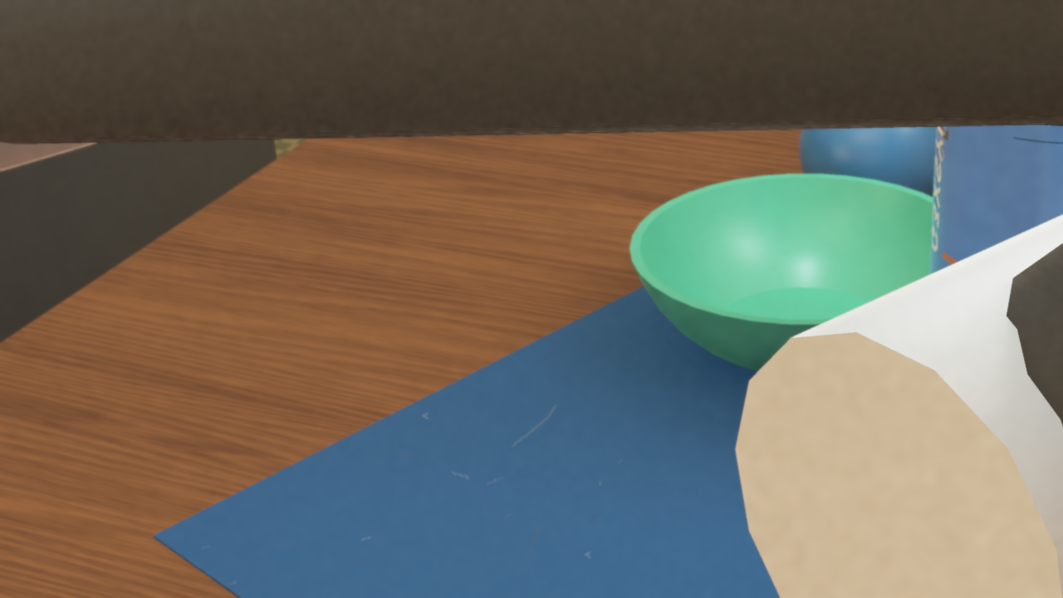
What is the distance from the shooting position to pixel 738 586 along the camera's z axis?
1.467ft

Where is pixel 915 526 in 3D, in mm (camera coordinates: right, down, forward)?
(53, 31, 244)

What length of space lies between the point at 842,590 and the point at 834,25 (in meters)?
0.10

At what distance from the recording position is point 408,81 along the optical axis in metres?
0.26

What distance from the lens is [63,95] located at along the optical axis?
318 mm

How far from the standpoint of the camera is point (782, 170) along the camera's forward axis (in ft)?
2.24

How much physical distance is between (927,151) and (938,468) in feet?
1.24

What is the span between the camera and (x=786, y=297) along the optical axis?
0.58 m

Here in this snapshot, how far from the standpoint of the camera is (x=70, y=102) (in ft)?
1.04

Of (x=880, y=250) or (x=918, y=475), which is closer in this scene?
(x=918, y=475)

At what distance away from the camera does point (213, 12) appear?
10.94 inches

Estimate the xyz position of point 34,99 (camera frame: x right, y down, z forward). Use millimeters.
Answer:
(-92, -37, 325)

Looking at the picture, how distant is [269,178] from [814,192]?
0.23 meters

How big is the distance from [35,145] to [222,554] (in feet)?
0.47

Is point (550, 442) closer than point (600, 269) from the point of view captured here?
Yes

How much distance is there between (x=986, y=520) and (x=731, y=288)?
0.35 meters

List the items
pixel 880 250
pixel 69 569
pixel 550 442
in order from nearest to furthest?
pixel 69 569 → pixel 550 442 → pixel 880 250

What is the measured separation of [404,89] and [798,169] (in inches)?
17.36

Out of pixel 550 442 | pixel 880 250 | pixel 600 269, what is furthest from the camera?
pixel 600 269

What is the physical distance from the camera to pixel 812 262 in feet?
1.92

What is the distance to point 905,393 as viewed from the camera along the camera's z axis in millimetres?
236

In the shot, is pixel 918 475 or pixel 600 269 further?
pixel 600 269

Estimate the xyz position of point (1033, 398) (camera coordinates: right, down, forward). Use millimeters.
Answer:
(66, 13, 231)
